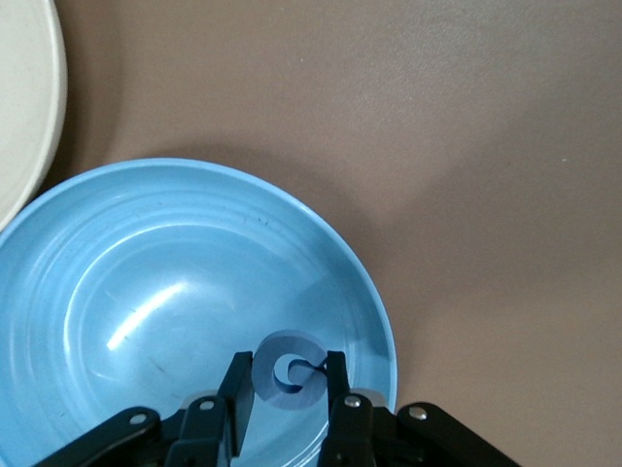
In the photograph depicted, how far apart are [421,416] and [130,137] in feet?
0.561

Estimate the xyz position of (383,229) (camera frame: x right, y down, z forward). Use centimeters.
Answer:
(3.4, -0.3, 18.4)

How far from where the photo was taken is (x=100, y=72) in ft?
0.577

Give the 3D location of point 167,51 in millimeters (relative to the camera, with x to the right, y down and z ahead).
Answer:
(-68, -85, 173)

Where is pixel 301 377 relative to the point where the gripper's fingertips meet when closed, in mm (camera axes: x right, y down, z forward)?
(6, -3, -13)

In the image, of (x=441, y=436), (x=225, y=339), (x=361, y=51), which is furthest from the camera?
(x=225, y=339)

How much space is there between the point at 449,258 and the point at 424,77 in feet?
0.284

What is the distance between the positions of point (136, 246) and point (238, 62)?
10.1 centimetres

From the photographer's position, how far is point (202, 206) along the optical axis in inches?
6.95

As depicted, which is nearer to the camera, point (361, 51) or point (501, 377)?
point (361, 51)

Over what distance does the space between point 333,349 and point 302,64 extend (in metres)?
0.137

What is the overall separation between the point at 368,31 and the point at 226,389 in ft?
0.526

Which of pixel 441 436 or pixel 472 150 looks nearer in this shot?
pixel 441 436

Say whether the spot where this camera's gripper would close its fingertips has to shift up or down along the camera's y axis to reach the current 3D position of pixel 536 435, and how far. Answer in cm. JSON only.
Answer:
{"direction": "down", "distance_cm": 4.7}

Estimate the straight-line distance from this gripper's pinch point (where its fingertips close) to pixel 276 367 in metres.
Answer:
0.014

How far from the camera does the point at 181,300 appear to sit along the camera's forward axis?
7.44 inches

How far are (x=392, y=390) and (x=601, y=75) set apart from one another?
0.171m

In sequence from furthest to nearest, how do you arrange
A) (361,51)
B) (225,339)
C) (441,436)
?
(225,339) > (361,51) > (441,436)

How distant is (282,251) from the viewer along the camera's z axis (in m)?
0.180

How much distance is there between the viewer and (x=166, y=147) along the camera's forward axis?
0.592 ft

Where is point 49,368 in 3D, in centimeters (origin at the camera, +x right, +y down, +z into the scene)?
(-13.7, 6.9, 19.3)

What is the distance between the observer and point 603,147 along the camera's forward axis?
175 millimetres

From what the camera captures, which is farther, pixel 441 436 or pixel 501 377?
pixel 501 377

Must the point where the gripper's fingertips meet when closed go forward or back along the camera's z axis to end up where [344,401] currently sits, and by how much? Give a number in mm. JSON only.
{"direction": "back", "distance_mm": 48}

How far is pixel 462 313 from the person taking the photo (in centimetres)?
19.0

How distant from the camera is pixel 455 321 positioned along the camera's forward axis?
0.625 ft

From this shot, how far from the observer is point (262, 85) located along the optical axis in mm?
175
